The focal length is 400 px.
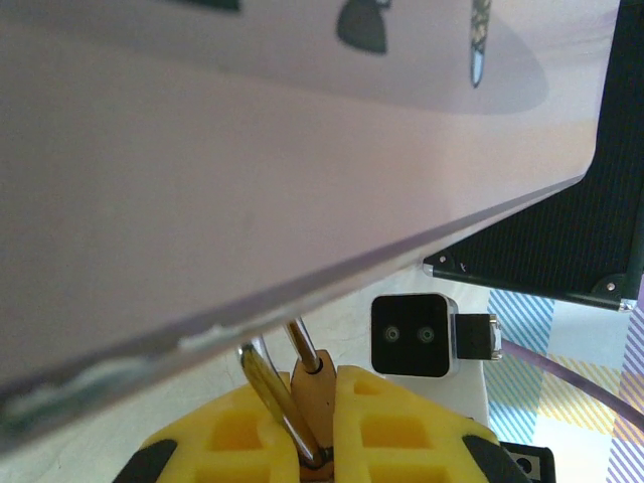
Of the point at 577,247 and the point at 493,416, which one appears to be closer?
the point at 577,247

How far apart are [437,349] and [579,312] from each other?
47.6 centimetres

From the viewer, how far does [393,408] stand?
0.071 meters

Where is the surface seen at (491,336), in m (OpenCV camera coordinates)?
(0.085, 0.045, 0.190)

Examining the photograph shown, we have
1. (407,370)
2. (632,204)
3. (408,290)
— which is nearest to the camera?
(407,370)

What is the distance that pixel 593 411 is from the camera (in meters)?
0.530

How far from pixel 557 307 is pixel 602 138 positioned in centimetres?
27.9

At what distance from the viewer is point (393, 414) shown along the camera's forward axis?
0.070 meters

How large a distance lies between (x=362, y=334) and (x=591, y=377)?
40.2 centimetres

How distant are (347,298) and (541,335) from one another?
1.356ft

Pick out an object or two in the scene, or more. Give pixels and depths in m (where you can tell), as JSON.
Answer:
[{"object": "pink tin", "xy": [252, 181]}, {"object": "padlock", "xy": [311, 391], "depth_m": 0.079}]

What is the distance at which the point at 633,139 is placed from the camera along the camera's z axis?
36.4 centimetres

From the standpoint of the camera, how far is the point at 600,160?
377 millimetres

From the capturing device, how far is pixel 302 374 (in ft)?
0.276

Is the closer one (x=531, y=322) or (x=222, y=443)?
(x=222, y=443)

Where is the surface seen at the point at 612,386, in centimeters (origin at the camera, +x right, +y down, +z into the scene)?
(39.7, 19.3, 52.5)

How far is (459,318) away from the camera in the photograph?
0.649 feet

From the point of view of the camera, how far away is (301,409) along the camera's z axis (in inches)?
2.94
